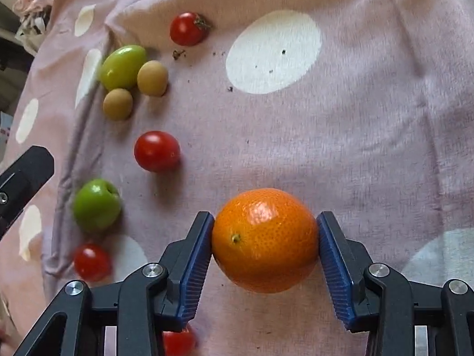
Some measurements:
(1) Would it be a mistake to say the small fruit @ column 264, row 236 is farther from the camera than the green oval fruit @ column 120, row 69?
Solution: Yes.
(2) If the green oval fruit @ column 120, row 69 were perfectly sharp in this shot, would any blur on the small fruit @ column 264, row 236 come from it being in front of the focus or behind the focus?
Solution: In front of the focus.
